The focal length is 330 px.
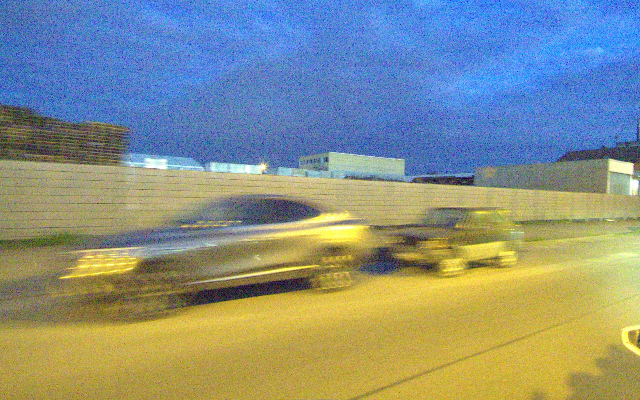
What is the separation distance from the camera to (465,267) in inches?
286

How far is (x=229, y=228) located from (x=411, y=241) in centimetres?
396

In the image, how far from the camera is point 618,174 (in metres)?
35.8

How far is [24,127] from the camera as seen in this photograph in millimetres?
14131

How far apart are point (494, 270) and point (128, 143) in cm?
1613

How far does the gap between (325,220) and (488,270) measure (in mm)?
4066

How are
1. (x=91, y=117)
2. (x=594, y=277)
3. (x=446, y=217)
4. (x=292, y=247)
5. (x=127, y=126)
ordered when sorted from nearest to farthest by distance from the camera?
(x=292, y=247), (x=594, y=277), (x=446, y=217), (x=91, y=117), (x=127, y=126)

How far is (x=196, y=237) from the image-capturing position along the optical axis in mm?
4264

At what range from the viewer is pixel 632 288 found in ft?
18.9

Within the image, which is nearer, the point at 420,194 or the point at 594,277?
the point at 594,277

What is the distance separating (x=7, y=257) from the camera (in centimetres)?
615

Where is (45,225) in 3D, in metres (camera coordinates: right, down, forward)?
(-7.12, 0.56, 8.46)

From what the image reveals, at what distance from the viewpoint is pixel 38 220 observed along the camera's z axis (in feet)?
27.5

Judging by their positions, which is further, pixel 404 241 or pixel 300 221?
pixel 404 241

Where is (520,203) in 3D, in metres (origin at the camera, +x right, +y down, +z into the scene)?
(12.22, 0.04, 20.20)

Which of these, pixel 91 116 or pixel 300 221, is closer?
pixel 300 221

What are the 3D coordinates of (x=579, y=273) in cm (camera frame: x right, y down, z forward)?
(544, 145, 694)

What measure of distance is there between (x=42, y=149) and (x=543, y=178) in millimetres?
45319

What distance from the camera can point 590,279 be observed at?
635 cm

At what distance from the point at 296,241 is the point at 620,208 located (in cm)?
3526

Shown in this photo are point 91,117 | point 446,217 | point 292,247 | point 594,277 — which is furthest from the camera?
point 91,117

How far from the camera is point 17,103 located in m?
14.2

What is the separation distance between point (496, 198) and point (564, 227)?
13.3 ft
